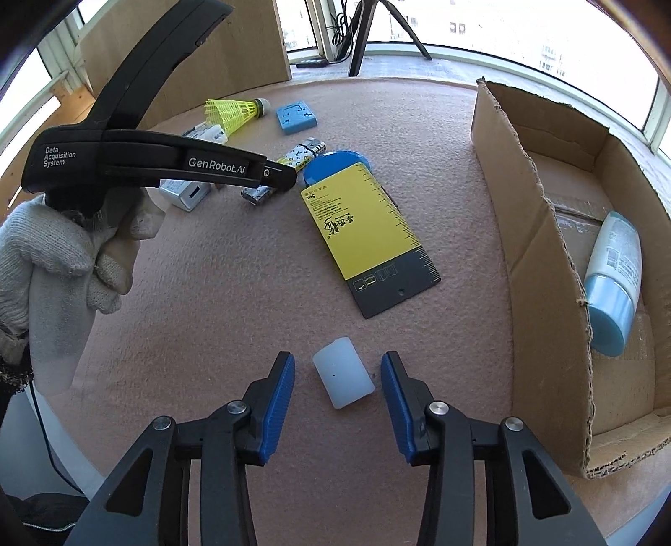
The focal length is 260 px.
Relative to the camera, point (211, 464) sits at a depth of 5.1 cm.
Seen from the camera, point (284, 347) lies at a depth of 13.8 cm.
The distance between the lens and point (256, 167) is 11.2 cm.
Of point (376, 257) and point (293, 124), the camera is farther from point (293, 124).
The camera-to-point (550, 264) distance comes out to 7.8 cm.
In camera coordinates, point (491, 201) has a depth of 15.6 cm.
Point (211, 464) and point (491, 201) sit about 21.1 cm from each other.
